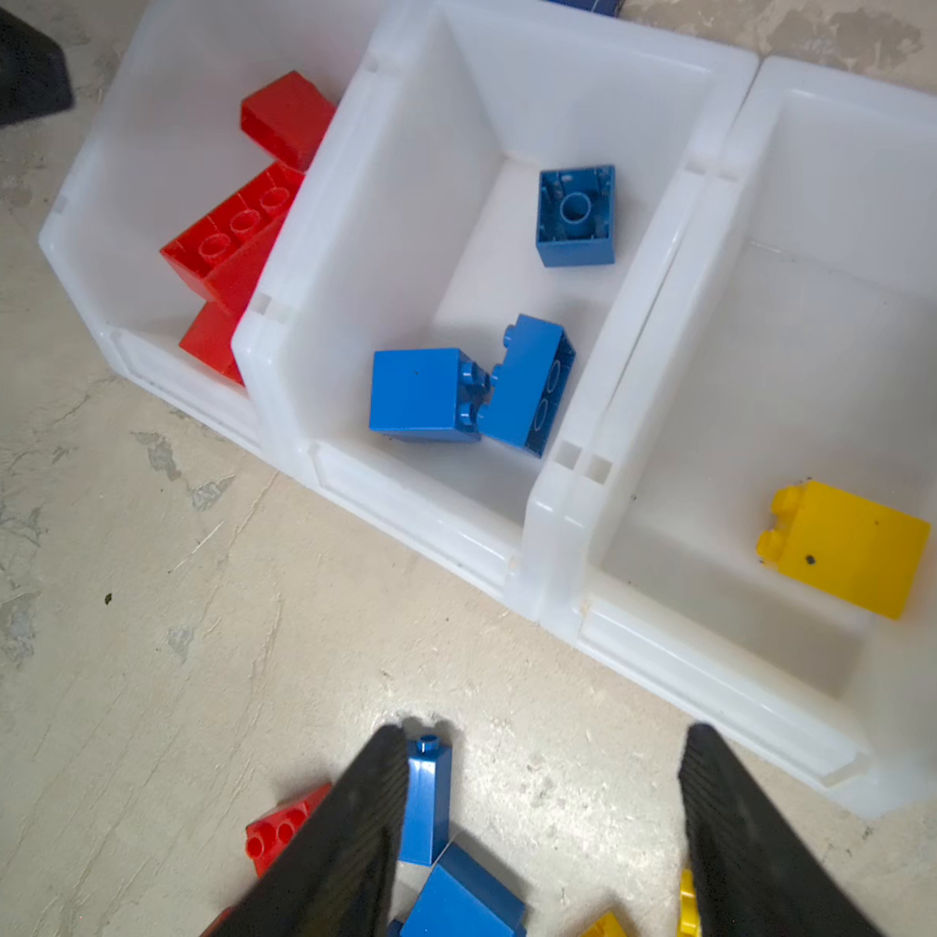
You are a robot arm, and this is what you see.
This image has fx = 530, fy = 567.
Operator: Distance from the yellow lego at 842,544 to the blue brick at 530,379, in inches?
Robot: 4.8
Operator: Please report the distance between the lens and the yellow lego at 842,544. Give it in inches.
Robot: 6.9
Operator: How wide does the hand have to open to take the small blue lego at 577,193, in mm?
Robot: 32
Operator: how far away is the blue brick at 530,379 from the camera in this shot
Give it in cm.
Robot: 20.7
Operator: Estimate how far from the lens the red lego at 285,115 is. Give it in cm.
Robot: 23.6
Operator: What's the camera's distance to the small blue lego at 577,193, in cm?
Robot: 22.0
